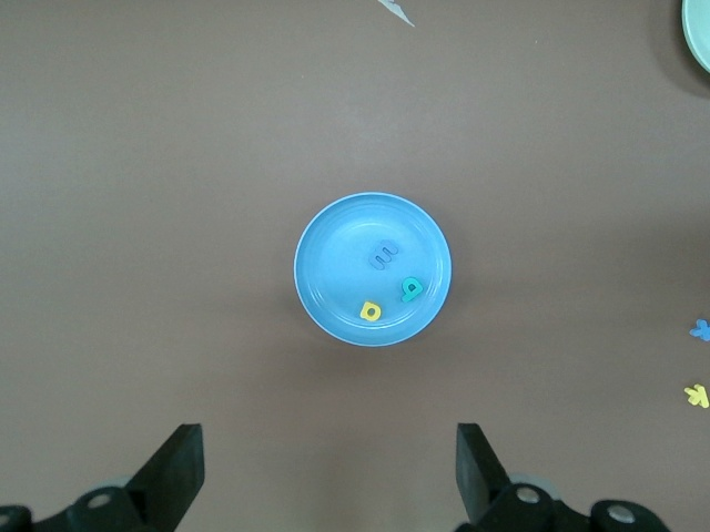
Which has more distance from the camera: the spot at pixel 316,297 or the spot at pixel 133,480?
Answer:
The spot at pixel 316,297
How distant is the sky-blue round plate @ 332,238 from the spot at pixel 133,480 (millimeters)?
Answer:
449 mm
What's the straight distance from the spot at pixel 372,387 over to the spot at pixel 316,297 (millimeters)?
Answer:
149 mm
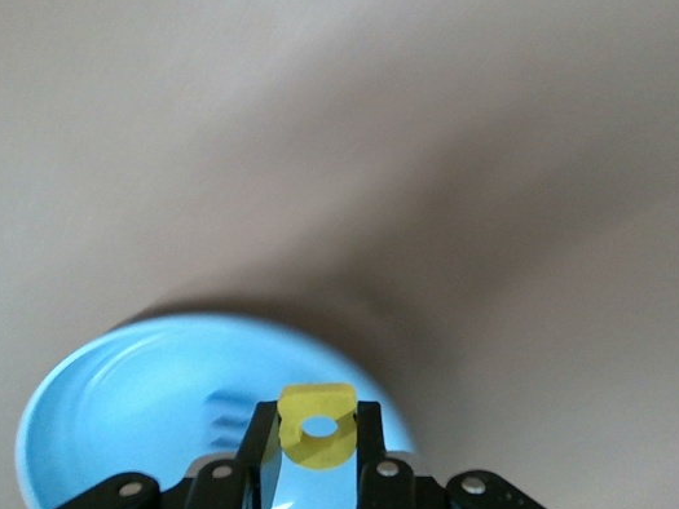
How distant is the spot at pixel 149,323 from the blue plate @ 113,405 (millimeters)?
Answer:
71 mm
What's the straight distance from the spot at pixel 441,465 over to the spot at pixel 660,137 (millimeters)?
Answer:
198 mm
